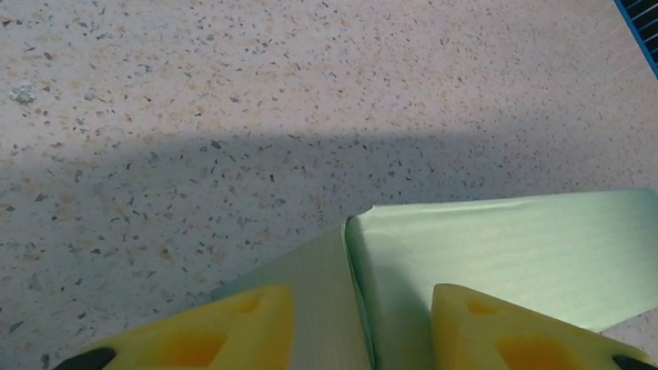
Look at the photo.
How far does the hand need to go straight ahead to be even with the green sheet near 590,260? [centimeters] Approx. 3.6 centimeters
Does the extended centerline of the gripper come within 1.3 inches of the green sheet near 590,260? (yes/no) No
